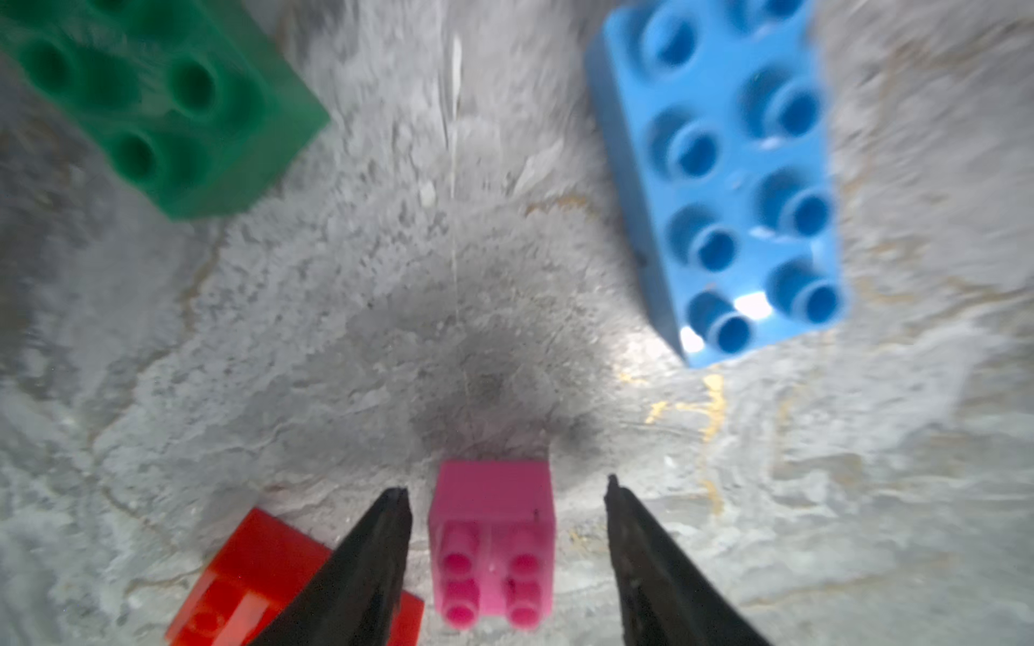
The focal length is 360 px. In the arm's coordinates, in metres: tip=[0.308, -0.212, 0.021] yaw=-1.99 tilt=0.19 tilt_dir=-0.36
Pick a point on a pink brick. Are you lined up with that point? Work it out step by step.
Pink brick: pixel (493, 536)
Where the gripper would land: (510, 510)
Gap right in the picture ≈ -0.004 m
Gap up in the picture ≈ 0.001 m
Picture right, in the arm's axes = (cos(yaw), sin(yaw)) = (cos(-1.99), sin(-1.99)) = (-0.407, -0.913)
Picture up, in the arm's axes = (-sin(yaw), cos(yaw)) = (0.913, -0.407)
Move = gap right × picture right + gap up × picture up = -0.004 × (-0.407, -0.913) + 0.001 × (0.913, -0.407) = (0.003, 0.003) m
New position = tip + move = (0.308, -0.212) + (0.003, 0.003) = (0.311, -0.209) m
Length of the move = √(0.003² + 0.003²) = 0.004 m
Lined up (within 0.02 m)? 0.004 < 0.02, so yes
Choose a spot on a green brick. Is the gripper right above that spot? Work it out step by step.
Green brick: pixel (168, 95)
Where the gripper would land: (510, 510)
Gap right in the picture ≈ -0.055 m
Gap up in the picture ≈ 0.088 m
Picture right, in the arm's axes = (cos(yaw), sin(yaw)) = (cos(-1.99), sin(-1.99)) = (-0.407, -0.913)
Picture up, in the arm's axes = (-sin(yaw), cos(yaw)) = (0.913, -0.407)
Move = gap right × picture right + gap up × picture up = -0.055 × (-0.407, -0.913) + 0.088 × (0.913, -0.407) = (0.103, 0.014) m
New position = tip + move = (0.308, -0.212) + (0.103, 0.014) = (0.411, -0.198) m
Length of the move = √(0.103² + 0.014²) = 0.104 m
Lined up (within 0.02 m)? 0.104 ≥ 0.02, so no
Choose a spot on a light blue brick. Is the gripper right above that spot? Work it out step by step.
Light blue brick: pixel (722, 179)
Where the gripper would land: (510, 510)
Gap right in the picture ≈ 0.038 m
Gap up in the picture ≈ 0.077 m
Picture right, in the arm's axes = (cos(yaw), sin(yaw)) = (cos(-1.99), sin(-1.99)) = (-0.407, -0.913)
Picture up, in the arm's axes = (-sin(yaw), cos(yaw)) = (0.913, -0.407)
Move = gap right × picture right + gap up × picture up = 0.038 × (-0.407, -0.913) + 0.077 × (0.913, -0.407) = (0.055, -0.066) m
New position = tip + move = (0.308, -0.212) + (0.055, -0.066) = (0.363, -0.278) m
Length of the move = √(0.055² + (-0.066)²) = 0.086 m
Lined up (within 0.02 m)? 0.086 ≥ 0.02, so no
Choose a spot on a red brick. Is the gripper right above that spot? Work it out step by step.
Red brick: pixel (246, 582)
Where the gripper would land: (510, 510)
Gap right in the picture ≈ -0.070 m
Gap up in the picture ≈ -0.019 m
Picture right, in the arm's axes = (cos(yaw), sin(yaw)) = (cos(-1.99), sin(-1.99)) = (-0.407, -0.913)
Picture up, in the arm's axes = (-sin(yaw), cos(yaw)) = (0.913, -0.407)
Move = gap right × picture right + gap up × picture up = -0.070 × (-0.407, -0.913) + (-0.019) × (0.913, -0.407) = (0.011, 0.072) m
New position = tip + move = (0.308, -0.212) + (0.011, 0.072) = (0.319, -0.140) m
Length of the move = √(0.011² + 0.072²) = 0.073 m
Lined up (within 0.02 m)? 0.073 ≥ 0.02, so no
